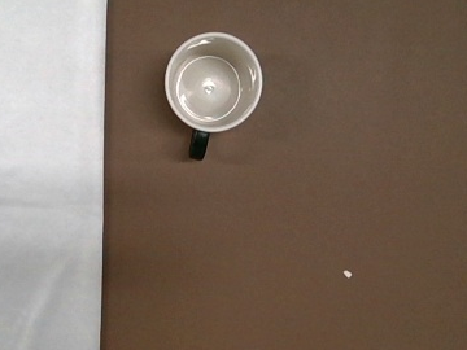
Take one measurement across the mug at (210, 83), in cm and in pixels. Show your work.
Physical span ≈ 10.3 cm
Opposite edges: (178, 115), (249, 48)
Apparent span = √((249 - 178)² + (115 - 48)²) = 98 px
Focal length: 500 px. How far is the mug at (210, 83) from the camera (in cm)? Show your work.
Depth = focal length · physical span / apparent span = 500 · 10.3 / 98 = 52.6 cm
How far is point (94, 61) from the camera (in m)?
0.570
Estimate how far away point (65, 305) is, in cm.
60.8
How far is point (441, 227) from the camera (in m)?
0.584
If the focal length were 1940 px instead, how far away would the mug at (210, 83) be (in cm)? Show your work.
Depth = focal length · physical span / apparent span = 1940 · 10.3 / 98 = 203.9 cm
